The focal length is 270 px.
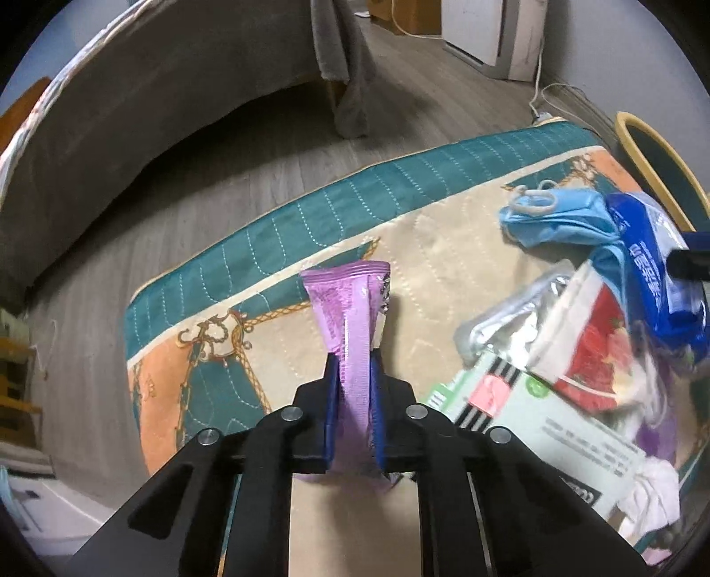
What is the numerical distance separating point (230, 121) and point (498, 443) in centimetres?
94.2

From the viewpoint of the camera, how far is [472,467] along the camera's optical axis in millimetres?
61

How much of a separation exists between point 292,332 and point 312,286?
29mm

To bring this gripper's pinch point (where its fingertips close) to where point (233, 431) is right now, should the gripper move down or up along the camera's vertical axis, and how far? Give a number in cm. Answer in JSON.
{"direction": "down", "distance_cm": 4.4}

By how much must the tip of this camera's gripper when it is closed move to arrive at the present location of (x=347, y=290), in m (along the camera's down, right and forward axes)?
(-0.036, -0.004, 0.003)

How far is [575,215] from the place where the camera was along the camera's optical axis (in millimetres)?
123

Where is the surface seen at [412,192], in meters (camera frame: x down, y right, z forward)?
(-0.065, 0.036, 0.165)

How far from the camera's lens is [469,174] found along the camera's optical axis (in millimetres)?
166

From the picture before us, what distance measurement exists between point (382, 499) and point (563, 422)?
97mm

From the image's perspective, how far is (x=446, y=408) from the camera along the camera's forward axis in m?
0.110

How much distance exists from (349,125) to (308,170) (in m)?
0.143

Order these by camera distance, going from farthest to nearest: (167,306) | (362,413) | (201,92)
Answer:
1. (201,92)
2. (167,306)
3. (362,413)

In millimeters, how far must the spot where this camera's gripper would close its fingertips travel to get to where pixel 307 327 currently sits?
35

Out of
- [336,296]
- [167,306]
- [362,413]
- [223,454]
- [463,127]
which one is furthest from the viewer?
[463,127]

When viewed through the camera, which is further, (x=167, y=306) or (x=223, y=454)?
(x=167, y=306)

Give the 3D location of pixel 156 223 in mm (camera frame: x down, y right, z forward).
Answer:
(-175, -502, 539)

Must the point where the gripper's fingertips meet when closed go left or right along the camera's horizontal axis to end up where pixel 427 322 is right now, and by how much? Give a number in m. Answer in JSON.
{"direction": "right", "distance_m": 0.039}

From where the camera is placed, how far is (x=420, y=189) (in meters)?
0.165

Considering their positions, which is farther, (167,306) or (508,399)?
(167,306)

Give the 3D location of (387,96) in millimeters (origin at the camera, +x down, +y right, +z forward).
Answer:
(-546, 90, 613)

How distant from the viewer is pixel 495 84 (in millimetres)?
623

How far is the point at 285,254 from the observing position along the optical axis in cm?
15.9

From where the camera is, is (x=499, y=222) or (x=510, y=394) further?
(x=499, y=222)

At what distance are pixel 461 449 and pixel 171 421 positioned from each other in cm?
16.7

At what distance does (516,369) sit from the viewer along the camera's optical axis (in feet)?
0.341

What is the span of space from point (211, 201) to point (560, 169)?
625 mm

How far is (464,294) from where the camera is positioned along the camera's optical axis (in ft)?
0.477
